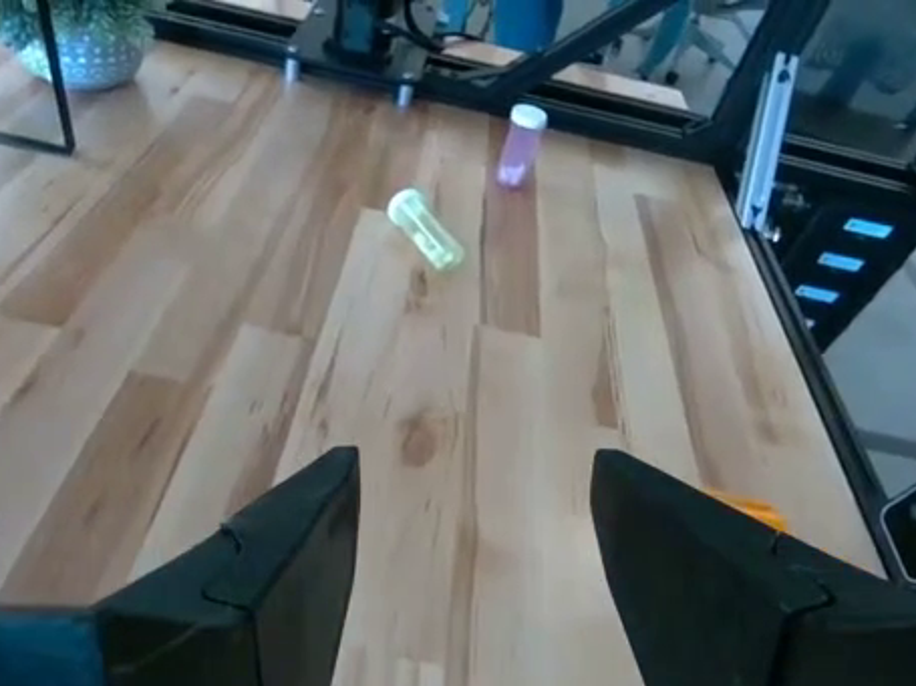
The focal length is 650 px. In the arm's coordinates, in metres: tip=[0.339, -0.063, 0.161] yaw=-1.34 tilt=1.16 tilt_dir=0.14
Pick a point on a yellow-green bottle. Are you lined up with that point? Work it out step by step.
Yellow-green bottle: pixel (413, 218)
Spot straight below the gripper: below the image
Offset right in the image ≈ 0.007 m
Offset up in the image ≈ 0.330 m
Image right, in the arm's axes = (cos(yaw), sin(yaw)) = (cos(-1.34), sin(-1.34)) = (0.229, -0.973)
Image up, in the arm's axes = (-sin(yaw), cos(yaw)) = (0.973, 0.229)
Move = offset right · image right + offset up · image up = 0.007 · (0.229, -0.973) + 0.330 · (0.973, 0.229) = (0.323, 0.069) m
Goal = tip + move = (0.339, -0.063) + (0.323, 0.069) = (0.662, 0.006) m
Length of the move = √(0.323² + 0.069²) = 0.330 m
Lined up (within 0.02 m)? 0.330 ≥ 0.02, so no
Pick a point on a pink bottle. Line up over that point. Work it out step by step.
Pink bottle: pixel (526, 113)
Spot straight below the gripper: below the image
Offset right in the image ≈ 0.085 m
Offset up in the image ≈ 0.426 m
Image right, in the arm's axes = (cos(yaw), sin(yaw)) = (cos(-1.34), sin(-1.34)) = (0.229, -0.973)
Image up, in the arm's axes = (-sin(yaw), cos(yaw)) = (0.973, 0.229)
Move = offset right · image right + offset up · image up = 0.085 · (0.229, -0.973) + 0.426 · (0.973, 0.229) = (0.434, 0.015) m
Goal = tip + move = (0.339, -0.063) + (0.434, 0.015) = (0.773, -0.048) m
Length of the move = √(0.434² + 0.015²) = 0.434 m
Lined up to begin with (within 0.02 m)? 0.434 ≥ 0.02, so no
